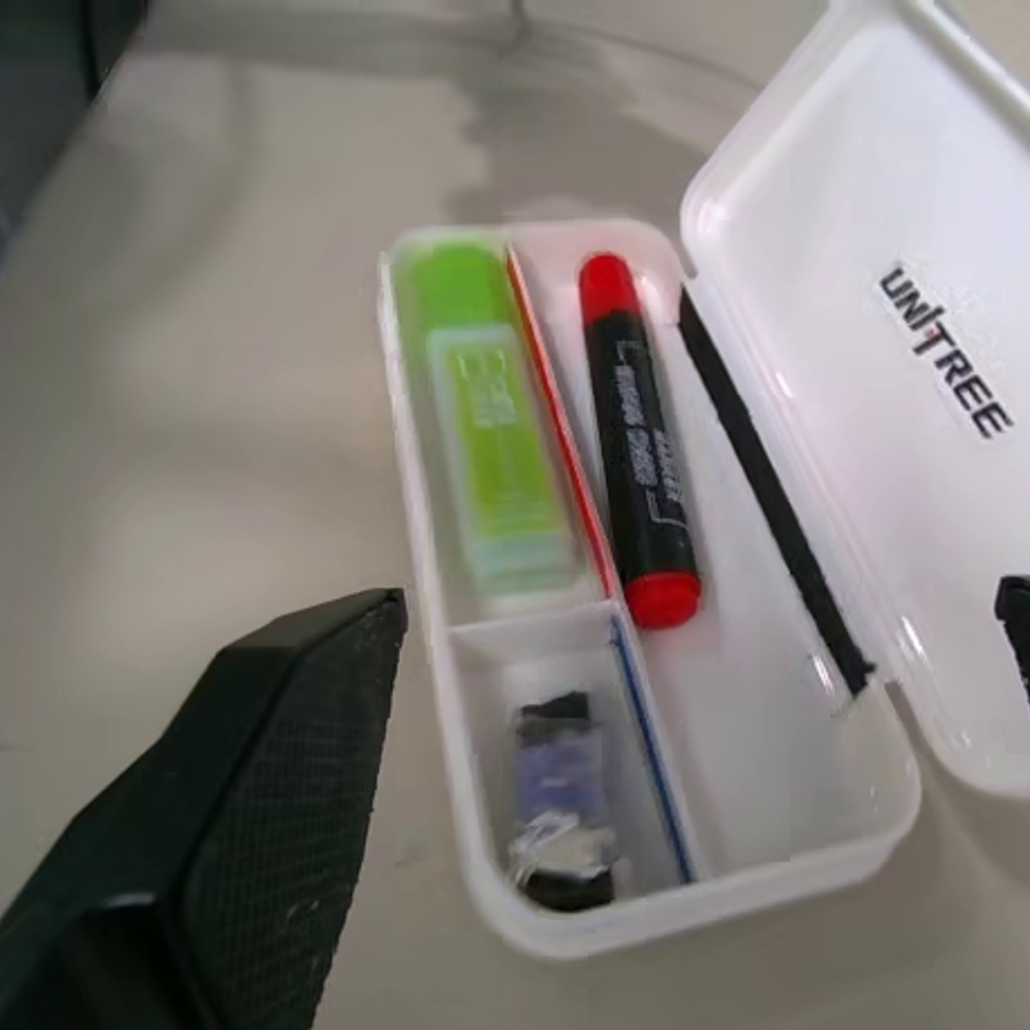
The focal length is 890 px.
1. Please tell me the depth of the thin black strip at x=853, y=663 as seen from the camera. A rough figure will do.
I'd estimate 8 in.
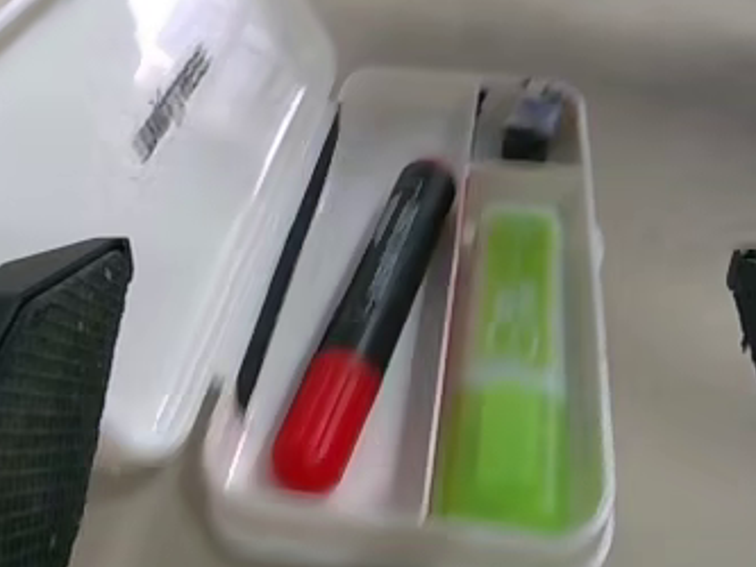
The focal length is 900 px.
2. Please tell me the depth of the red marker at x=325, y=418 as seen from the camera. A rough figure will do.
I'd estimate 8 in.
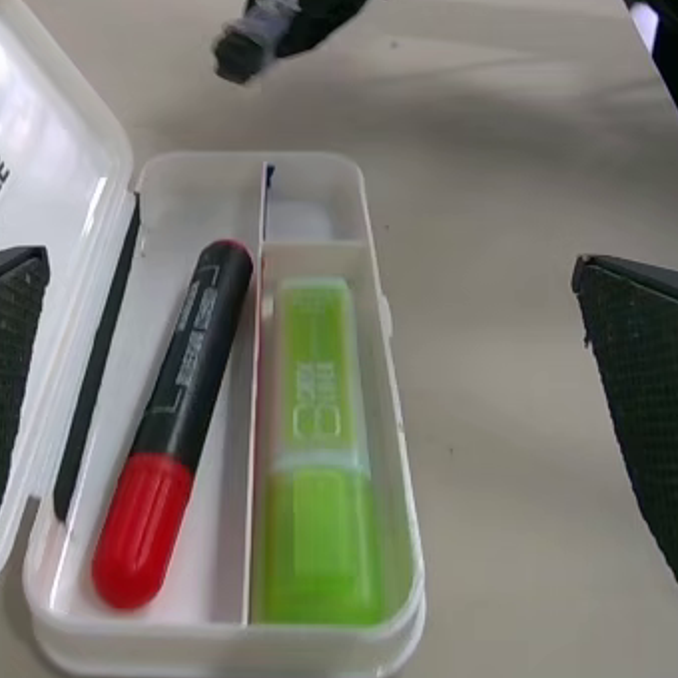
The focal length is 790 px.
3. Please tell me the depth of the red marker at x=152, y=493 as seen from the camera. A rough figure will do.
I'd estimate 8 in.
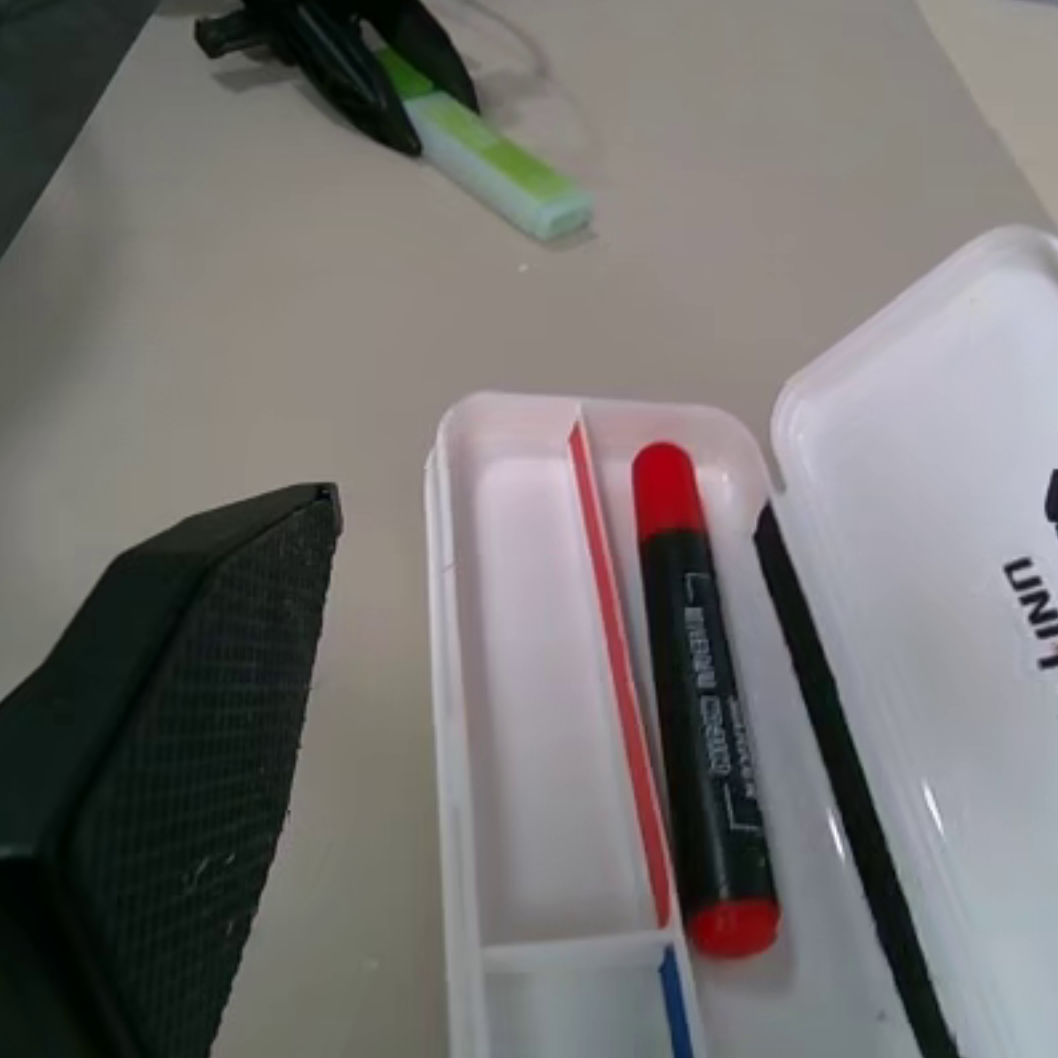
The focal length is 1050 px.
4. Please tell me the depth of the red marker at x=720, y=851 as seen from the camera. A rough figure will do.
I'd estimate 8 in.
